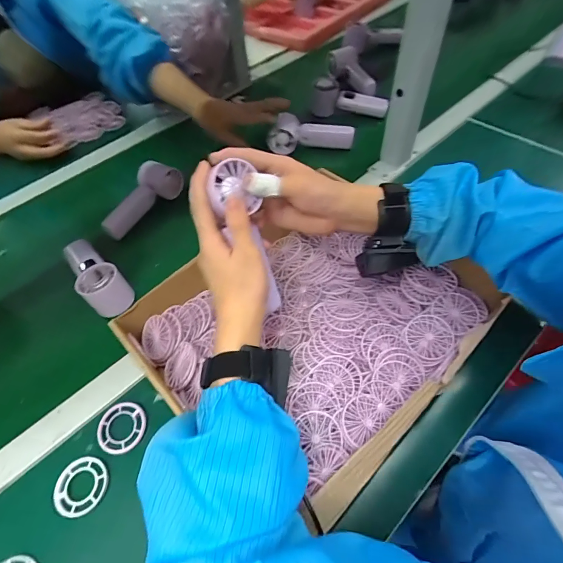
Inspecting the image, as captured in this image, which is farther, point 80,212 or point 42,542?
point 80,212

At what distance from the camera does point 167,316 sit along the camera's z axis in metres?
0.424

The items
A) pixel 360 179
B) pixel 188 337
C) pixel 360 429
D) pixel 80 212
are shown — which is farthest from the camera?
pixel 80 212

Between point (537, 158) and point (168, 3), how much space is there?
2.353ft

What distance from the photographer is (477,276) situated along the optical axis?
42.4 cm

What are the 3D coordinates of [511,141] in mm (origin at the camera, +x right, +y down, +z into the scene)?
(406, -247, 621)

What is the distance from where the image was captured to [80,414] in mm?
407

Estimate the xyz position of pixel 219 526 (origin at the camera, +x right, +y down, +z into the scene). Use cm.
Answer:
(-3.9, 15.3, 22.0)

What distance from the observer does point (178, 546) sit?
221mm

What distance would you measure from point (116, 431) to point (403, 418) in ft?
1.006

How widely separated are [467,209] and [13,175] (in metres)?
0.853

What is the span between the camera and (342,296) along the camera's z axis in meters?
0.436

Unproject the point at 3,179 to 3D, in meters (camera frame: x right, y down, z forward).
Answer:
(-0.584, -0.213, 0.738)

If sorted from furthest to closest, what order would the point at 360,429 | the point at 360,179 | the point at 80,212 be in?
the point at 80,212
the point at 360,179
the point at 360,429

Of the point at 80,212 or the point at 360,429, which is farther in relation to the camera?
the point at 80,212

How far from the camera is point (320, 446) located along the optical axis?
33.2 centimetres

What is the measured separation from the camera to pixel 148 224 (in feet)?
2.073

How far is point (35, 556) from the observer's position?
13.17 inches

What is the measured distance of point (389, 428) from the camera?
0.318 metres

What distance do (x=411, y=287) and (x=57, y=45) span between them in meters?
0.842

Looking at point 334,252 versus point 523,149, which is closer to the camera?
point 334,252

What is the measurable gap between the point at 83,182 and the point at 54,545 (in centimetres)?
83.1

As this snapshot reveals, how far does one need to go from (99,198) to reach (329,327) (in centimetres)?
83.1
